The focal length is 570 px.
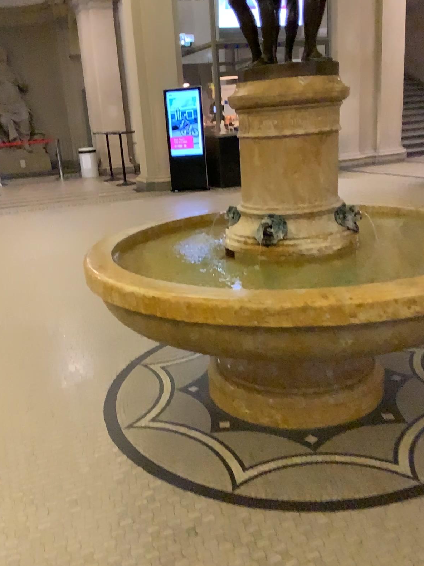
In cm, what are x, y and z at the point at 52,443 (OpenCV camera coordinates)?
(-73, 73, 258)

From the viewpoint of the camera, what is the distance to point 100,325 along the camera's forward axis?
3969mm

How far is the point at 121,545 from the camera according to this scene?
6.33ft

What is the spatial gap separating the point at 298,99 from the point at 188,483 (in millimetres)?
1617

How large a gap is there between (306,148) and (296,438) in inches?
49.5

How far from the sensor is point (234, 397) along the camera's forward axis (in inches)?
105

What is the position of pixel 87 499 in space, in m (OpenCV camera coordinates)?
(-0.48, 0.83, 2.18)

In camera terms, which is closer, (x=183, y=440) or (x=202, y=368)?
(x=183, y=440)

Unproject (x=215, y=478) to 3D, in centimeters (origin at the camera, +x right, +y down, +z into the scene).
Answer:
(1, 78, 225)

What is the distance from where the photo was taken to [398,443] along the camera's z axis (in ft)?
7.86

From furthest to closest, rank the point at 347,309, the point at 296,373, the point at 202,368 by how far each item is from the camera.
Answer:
the point at 202,368, the point at 296,373, the point at 347,309

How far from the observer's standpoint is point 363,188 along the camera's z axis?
4.06 meters

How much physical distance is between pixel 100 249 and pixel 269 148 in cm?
91

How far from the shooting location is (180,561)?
184 centimetres

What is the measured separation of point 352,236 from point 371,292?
2.66 feet

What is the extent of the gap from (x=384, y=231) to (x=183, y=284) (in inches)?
55.6

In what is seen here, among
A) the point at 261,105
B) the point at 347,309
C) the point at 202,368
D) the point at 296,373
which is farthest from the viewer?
the point at 202,368

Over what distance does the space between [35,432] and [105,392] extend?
0.38m

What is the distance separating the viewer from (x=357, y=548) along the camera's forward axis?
186 centimetres

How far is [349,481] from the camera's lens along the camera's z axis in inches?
86.3

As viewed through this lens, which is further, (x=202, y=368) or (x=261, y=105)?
(x=202, y=368)

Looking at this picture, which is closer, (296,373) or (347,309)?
(347,309)

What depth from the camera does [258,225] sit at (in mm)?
2573
